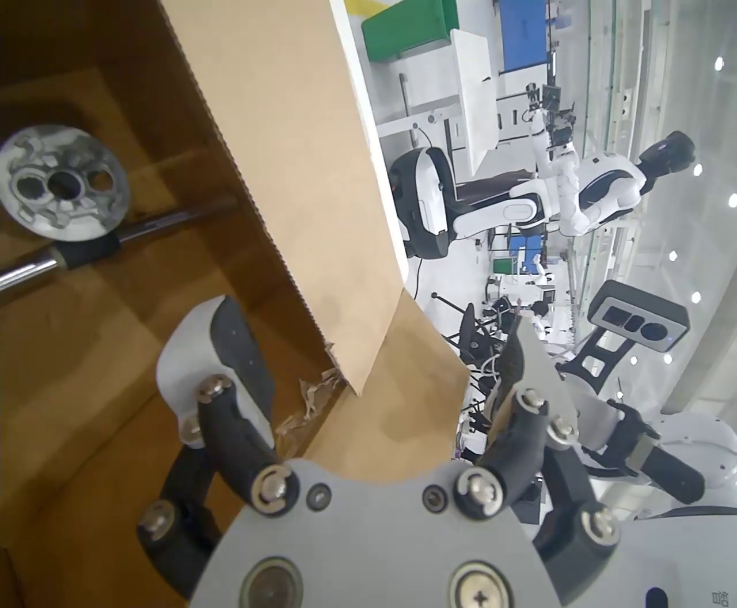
Q1. Which is nearest the camera out of the thin metal rod at (x=166, y=221) and point (x=216, y=171)? Use a full sentence.
A1. Measured from the camera, the closer of the thin metal rod at (x=166, y=221) and point (x=216, y=171) is the thin metal rod at (x=166, y=221).

Q2. Compute the depth of point (x=405, y=387) in camera coordinates. Measure in millimeters. Tell me briefly.
A2. The camera is separated from point (x=405, y=387) by 224 mm.

Q3. Please compare point (x=149, y=330) and point (x=512, y=588) and say which is nearer to the camera. Use a full sentence.
A3. In the depth comparison of point (x=149, y=330) and point (x=512, y=588), the closer one is point (x=512, y=588).

Q4. Compare the depth of point (x=384, y=4) and point (x=88, y=472). Which is farther? Use a full sentence.
A4. Of the two, point (x=384, y=4) and point (x=88, y=472), the farther is point (x=384, y=4).

Q5. Point (x=519, y=276) closer than 3400 mm to the lens?
A5. No

